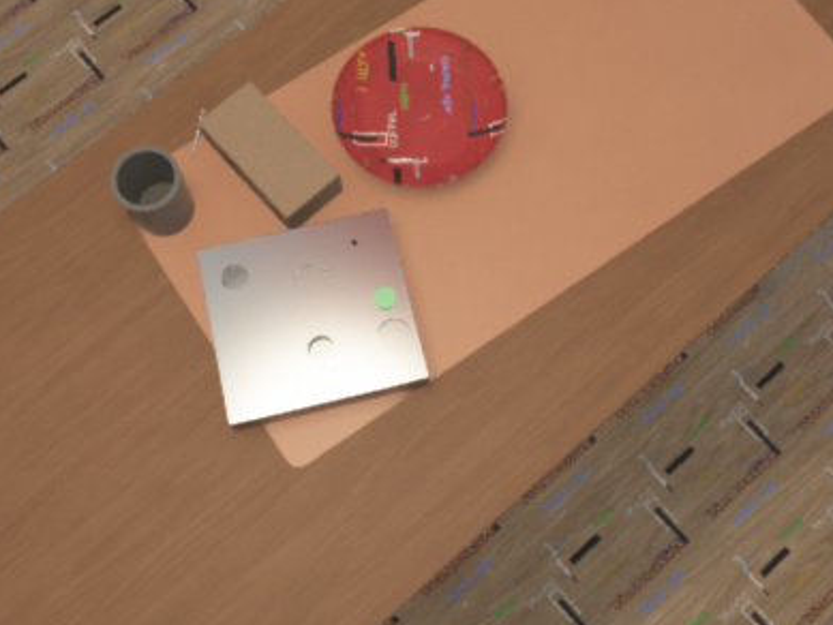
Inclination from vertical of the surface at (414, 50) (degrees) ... 61
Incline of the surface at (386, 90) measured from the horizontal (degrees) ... 0
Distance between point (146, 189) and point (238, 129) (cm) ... 10
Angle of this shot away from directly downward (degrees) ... 15
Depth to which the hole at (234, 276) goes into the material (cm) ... 2
